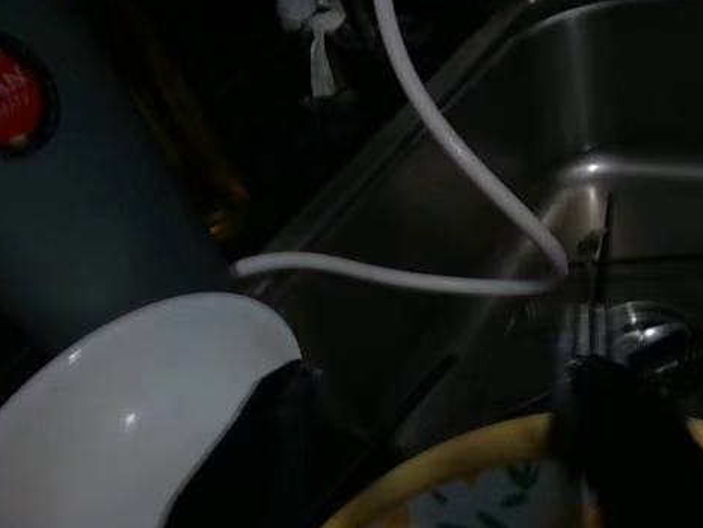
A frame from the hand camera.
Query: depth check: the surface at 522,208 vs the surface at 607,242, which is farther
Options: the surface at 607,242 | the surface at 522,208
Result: the surface at 607,242
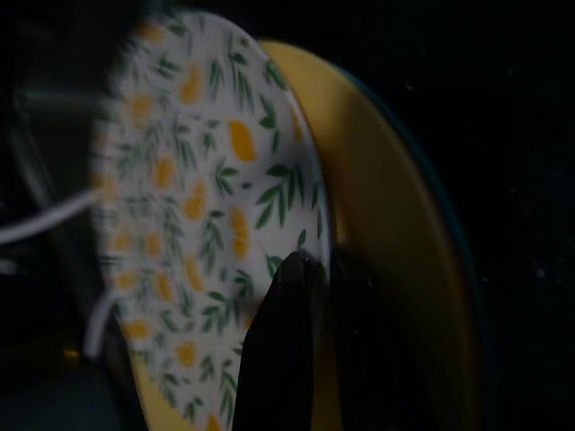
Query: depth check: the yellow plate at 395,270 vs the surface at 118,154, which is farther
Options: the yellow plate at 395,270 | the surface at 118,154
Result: the surface at 118,154
